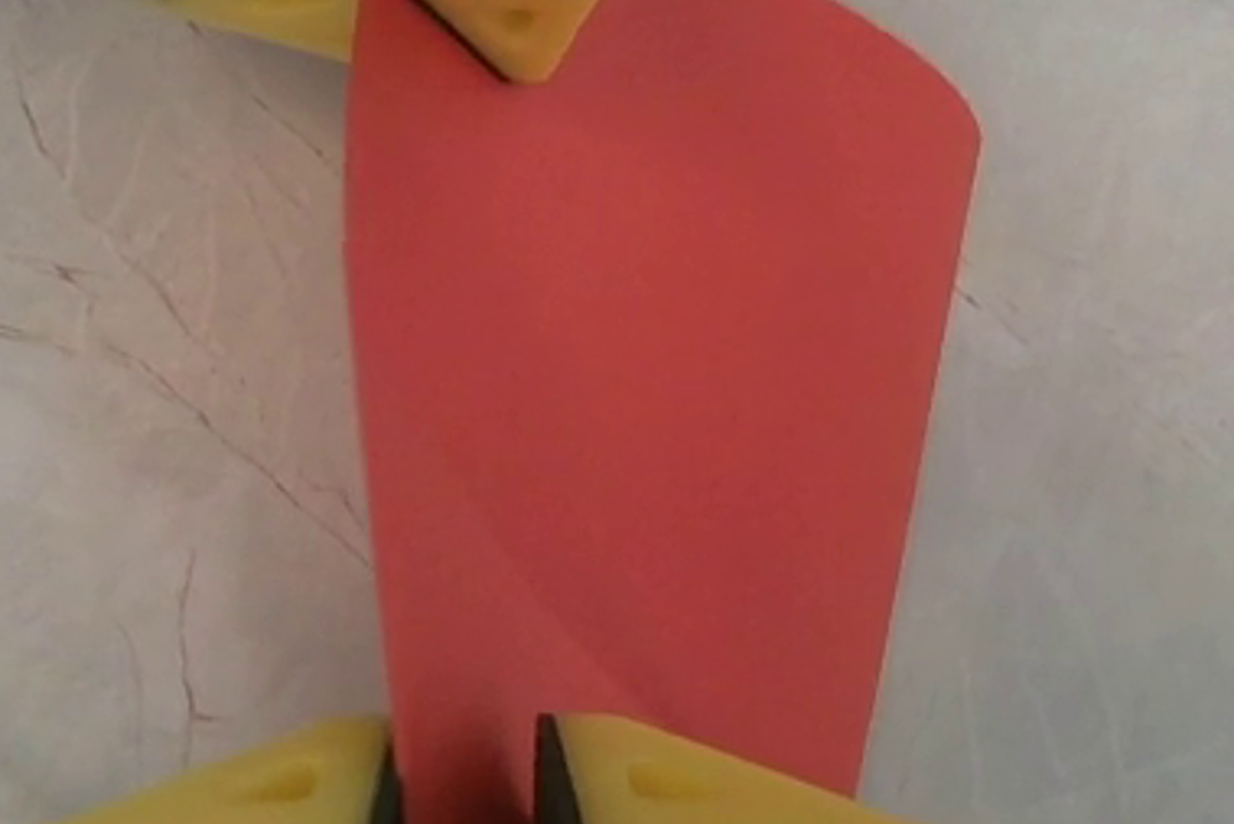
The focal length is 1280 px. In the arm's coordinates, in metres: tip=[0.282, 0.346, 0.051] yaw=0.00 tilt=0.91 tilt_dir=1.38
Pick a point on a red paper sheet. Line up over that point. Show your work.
Red paper sheet: at (649, 278)
Spot straight below the gripper: (442, 791)
Gap right in the picture ≈ 0.028 m
Gap up in the picture ≈ 0.055 m
Picture right, in the arm's axes = (cos(yaw), sin(yaw)) = (cos(0.00), sin(0.00)) = (1.000, 0.000)
Picture up, in the arm's axes = (-sin(yaw), cos(yaw)) = (0.000, 1.000)
Move = gap right * picture right + gap up * picture up = 0.028 * (1.000, 0.000) + 0.055 * (0.000, 1.000) = (0.028, 0.055) m
Target = tip + move = (0.282, 0.346) + (0.028, 0.055) = (0.310, 0.401) m
Distance to move = sqrt(0.028^2 + 0.055^2) = 0.062 m
Lined up to begin with (within 0.02 m)? 0.062 >= 0.02, so no
